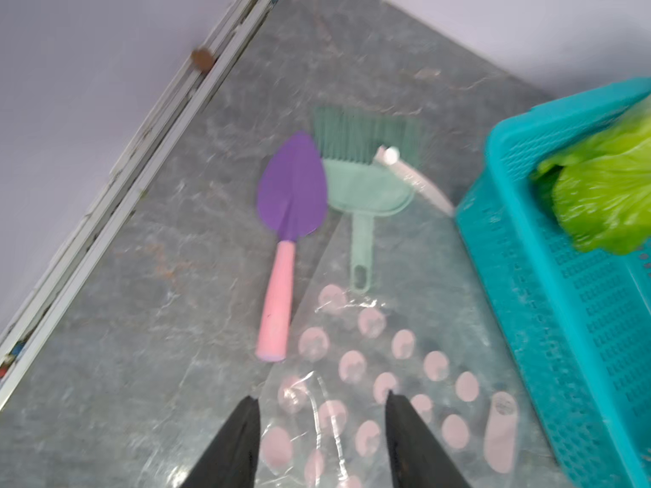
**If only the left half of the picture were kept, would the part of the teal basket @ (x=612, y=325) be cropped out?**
yes

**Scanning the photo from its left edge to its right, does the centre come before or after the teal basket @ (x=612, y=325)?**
before

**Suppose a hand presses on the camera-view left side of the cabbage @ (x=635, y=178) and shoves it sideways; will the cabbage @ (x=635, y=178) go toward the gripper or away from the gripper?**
away from the gripper

